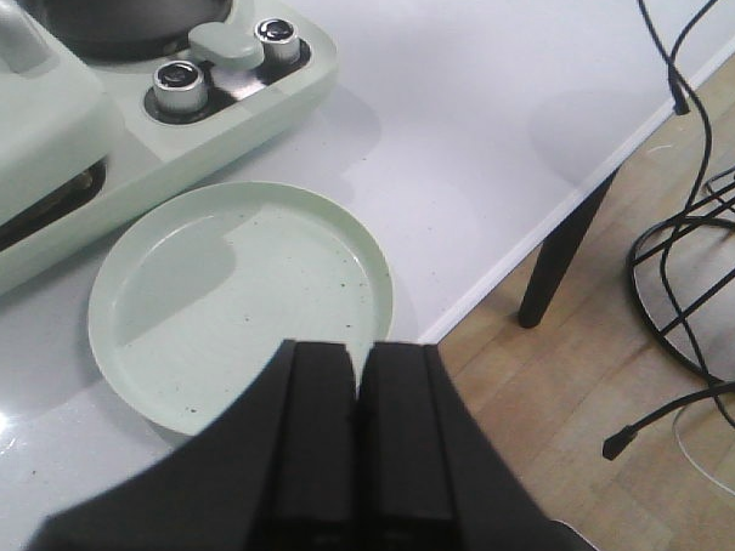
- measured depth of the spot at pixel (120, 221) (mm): 378
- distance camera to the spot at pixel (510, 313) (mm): 1332
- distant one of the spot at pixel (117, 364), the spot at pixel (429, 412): spot at pixel (117, 364)
